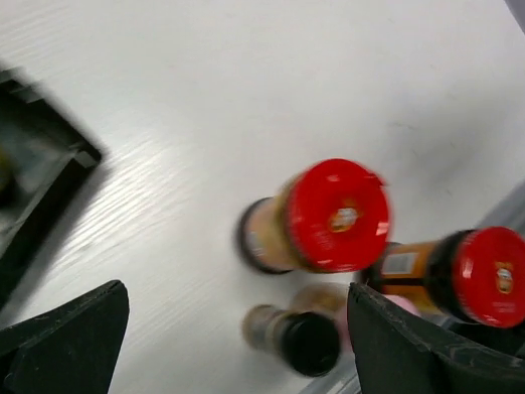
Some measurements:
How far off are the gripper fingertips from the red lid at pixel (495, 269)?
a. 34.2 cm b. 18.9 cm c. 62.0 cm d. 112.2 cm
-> b
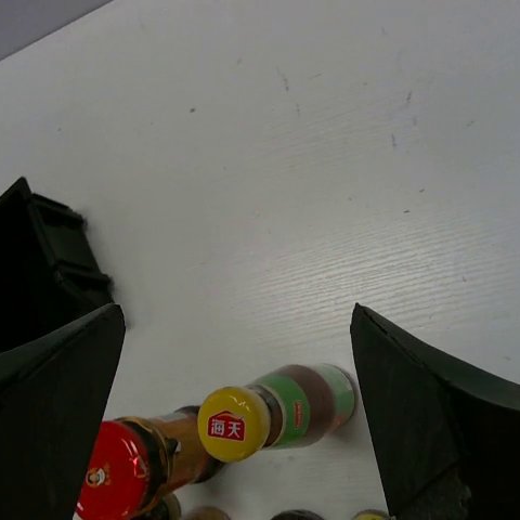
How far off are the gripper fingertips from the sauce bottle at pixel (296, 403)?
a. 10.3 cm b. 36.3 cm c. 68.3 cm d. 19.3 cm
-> a
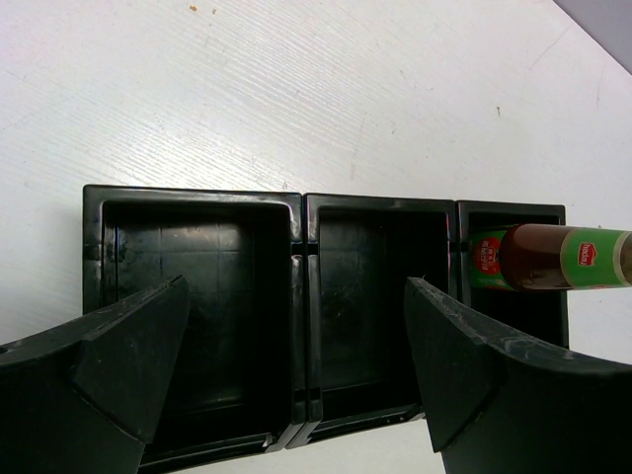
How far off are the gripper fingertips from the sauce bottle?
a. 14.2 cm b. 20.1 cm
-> b
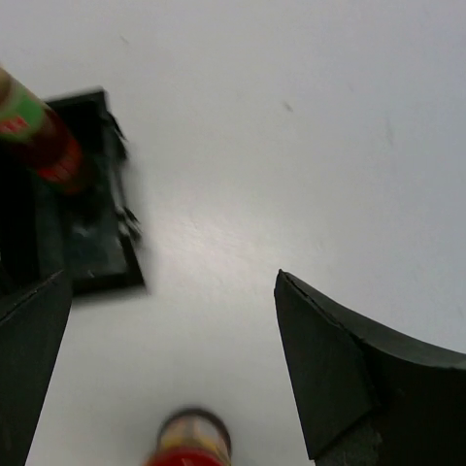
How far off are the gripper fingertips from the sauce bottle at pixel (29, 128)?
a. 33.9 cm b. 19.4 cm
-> b
